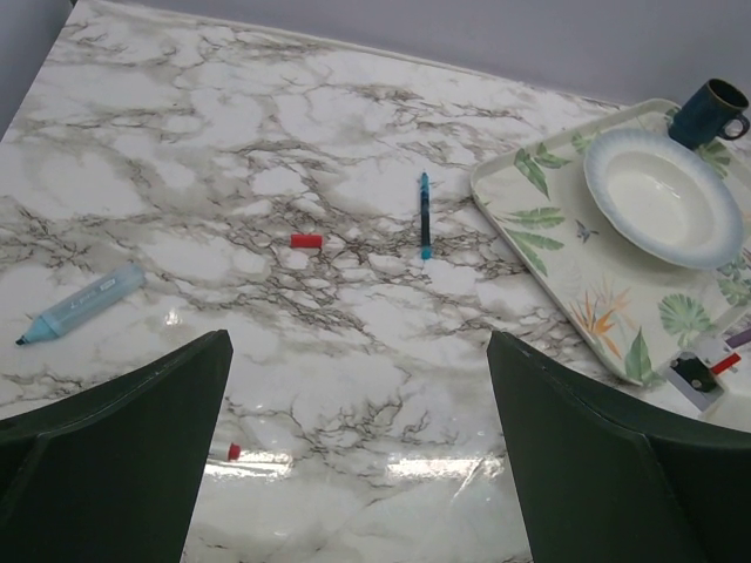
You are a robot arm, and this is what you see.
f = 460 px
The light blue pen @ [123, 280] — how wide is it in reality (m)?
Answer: 0.023 metres.
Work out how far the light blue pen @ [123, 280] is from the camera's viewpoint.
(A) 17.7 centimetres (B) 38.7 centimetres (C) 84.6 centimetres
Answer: B
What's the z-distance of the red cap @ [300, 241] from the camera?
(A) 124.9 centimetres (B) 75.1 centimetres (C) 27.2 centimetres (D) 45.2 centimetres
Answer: D
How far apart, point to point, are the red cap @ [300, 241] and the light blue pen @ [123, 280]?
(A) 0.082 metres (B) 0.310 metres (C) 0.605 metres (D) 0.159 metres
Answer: D
